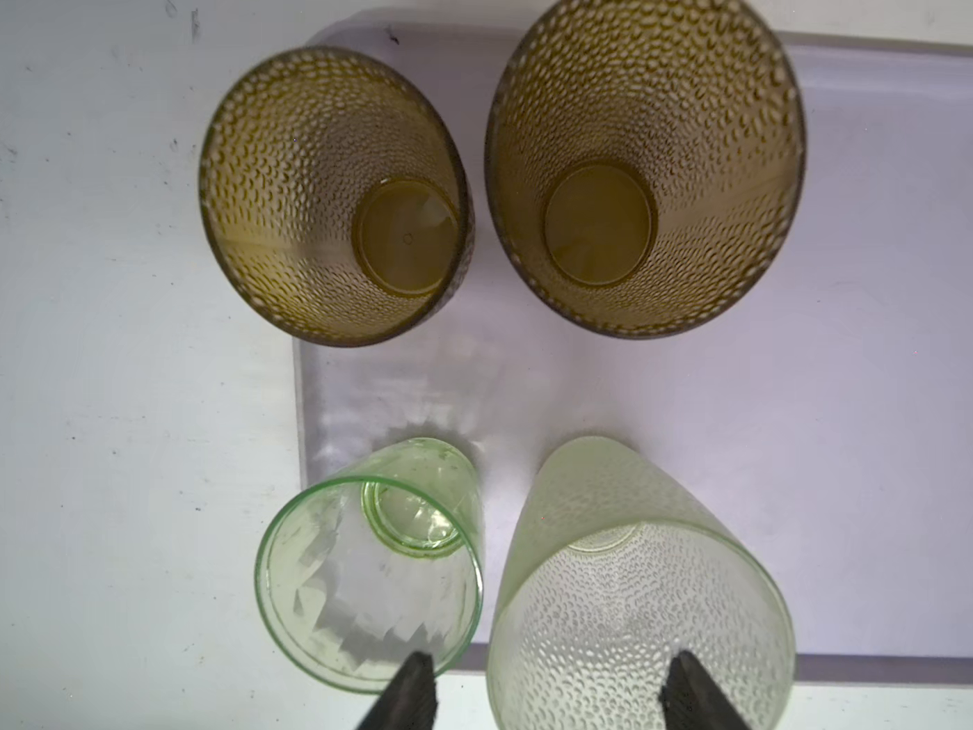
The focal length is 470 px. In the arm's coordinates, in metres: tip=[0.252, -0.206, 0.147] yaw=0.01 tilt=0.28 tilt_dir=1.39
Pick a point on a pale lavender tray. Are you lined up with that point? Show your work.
Pale lavender tray: at (891, 415)
Where the gripper would land: (532, 464)
Gap right in the picture ~ 0.171 m
Gap up in the picture ~ 0.021 m
Picture right, in the arm's axes = (cos(yaw), sin(yaw)) = (cos(0.01), sin(0.01)) = (1.000, 0.010)
Picture up, in the arm's axes = (-sin(yaw), cos(yaw)) = (-0.010, 1.000)
Move = gap right * picture right + gap up * picture up = 0.171 * (1.000, 0.010) + 0.021 * (-0.010, 1.000) = (0.171, 0.023) m
Target = tip + move = (0.252, -0.206) + (0.171, 0.023) = (0.423, -0.183) m
Length of the move = sqrt(0.171**2 + 0.023**2) = 0.173 m
Lined up (within 0.02 m)? 0.173 >= 0.02, so no
